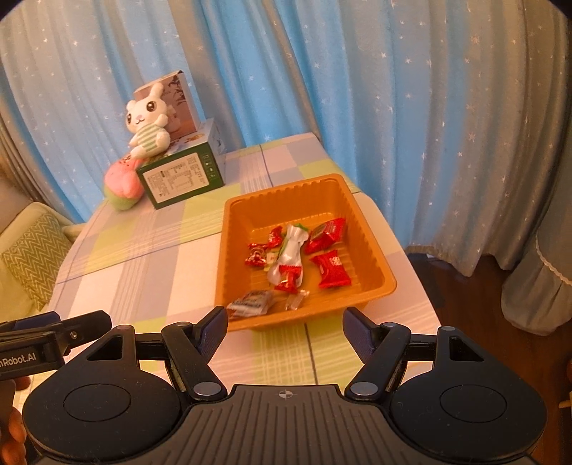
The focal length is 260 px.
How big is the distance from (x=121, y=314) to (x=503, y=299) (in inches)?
59.17

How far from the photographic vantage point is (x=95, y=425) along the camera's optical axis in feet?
0.119

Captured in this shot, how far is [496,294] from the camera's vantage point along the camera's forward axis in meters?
1.031

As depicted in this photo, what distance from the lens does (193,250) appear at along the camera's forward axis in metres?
0.511

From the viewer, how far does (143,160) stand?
61.4 cm

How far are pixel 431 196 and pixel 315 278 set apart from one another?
879 mm

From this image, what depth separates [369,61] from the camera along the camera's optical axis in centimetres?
64.6

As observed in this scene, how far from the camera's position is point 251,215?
1.627ft

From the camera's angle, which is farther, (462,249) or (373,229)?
(462,249)

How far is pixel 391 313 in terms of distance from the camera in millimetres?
327

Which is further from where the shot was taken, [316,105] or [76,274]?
[316,105]

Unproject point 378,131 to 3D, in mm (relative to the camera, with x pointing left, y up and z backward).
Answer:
(-316, 391, -803)

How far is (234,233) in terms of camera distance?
0.443 metres

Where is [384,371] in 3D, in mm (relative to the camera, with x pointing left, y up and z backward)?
(-27, -33, -63)

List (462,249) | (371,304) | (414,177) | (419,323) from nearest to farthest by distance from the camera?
(419,323) < (371,304) < (414,177) < (462,249)

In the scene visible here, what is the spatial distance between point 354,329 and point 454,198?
1134 mm

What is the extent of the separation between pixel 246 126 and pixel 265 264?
646 millimetres

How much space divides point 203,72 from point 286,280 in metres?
0.700

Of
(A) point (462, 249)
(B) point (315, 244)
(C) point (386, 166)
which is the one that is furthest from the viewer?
(A) point (462, 249)

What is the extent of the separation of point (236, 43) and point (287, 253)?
733mm

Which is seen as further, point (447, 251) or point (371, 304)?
point (447, 251)

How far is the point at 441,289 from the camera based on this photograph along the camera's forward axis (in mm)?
1149

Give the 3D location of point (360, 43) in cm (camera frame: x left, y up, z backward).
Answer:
(-23.0, 61.8, -61.3)
